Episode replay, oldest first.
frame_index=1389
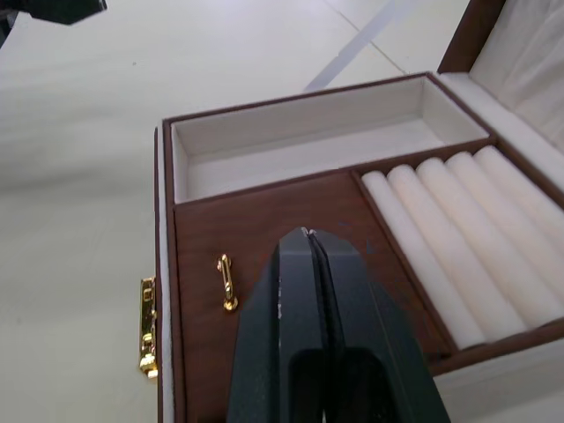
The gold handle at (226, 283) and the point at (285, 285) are 1.9 inches apart.
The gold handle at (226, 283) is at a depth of 4.4 inches.
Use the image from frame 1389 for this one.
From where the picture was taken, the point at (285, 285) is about 2.7 inches away.
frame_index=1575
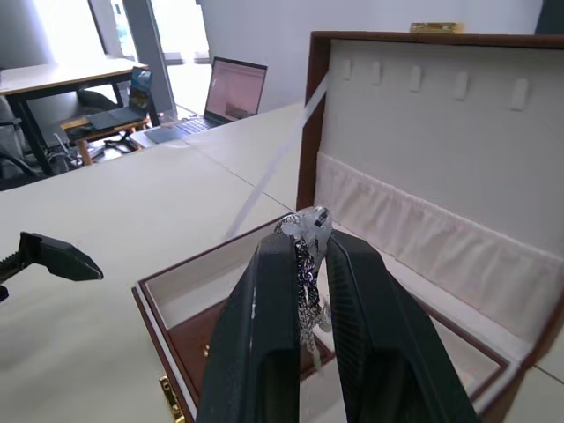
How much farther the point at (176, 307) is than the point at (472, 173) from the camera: 1.9 inches.
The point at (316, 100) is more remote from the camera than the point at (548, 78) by 5.0 inches.
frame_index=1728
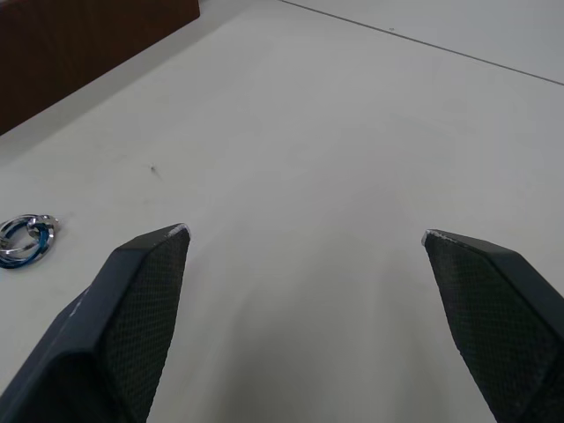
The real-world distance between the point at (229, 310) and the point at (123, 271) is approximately 2.4 inches.
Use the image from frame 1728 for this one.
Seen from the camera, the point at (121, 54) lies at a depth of 8.3 inches.
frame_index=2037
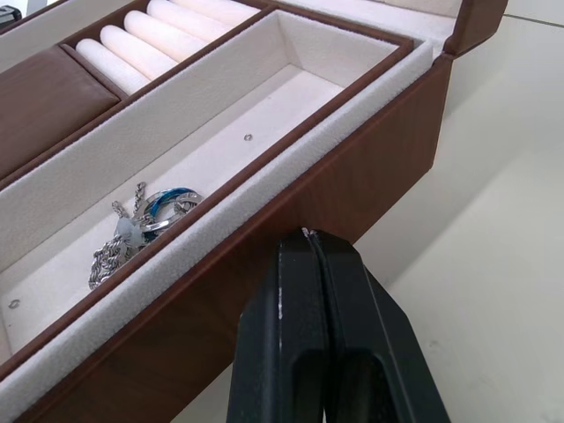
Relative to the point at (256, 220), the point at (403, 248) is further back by 1.5 inches.
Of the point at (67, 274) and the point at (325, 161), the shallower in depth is the point at (325, 161).
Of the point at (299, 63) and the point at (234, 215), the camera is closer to the point at (234, 215).
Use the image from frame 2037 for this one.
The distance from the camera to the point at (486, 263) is 4.5 inches.
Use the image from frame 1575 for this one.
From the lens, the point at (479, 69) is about 7.9 inches away.
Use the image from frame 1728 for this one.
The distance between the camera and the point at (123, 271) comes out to 2.6 inches.
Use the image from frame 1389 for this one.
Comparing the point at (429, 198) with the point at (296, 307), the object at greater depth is the point at (429, 198).
